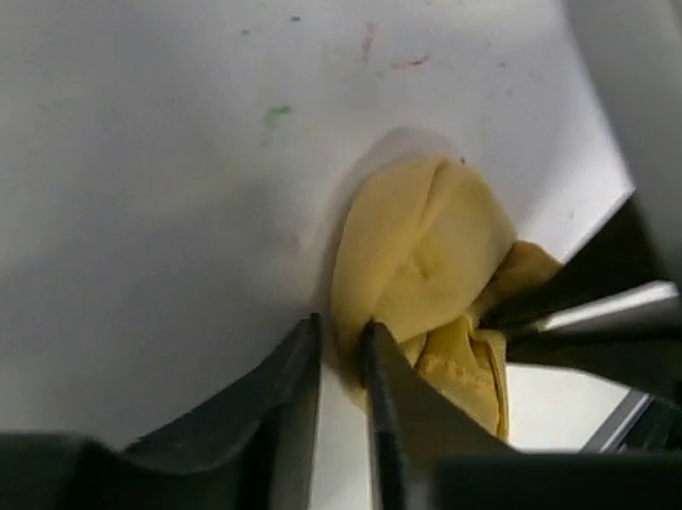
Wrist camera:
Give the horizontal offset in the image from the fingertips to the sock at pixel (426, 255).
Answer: right by 22 mm
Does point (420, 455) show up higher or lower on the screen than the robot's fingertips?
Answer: lower
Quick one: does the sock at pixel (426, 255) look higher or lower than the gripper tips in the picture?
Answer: higher
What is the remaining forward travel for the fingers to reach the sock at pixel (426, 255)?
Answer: about 21 mm
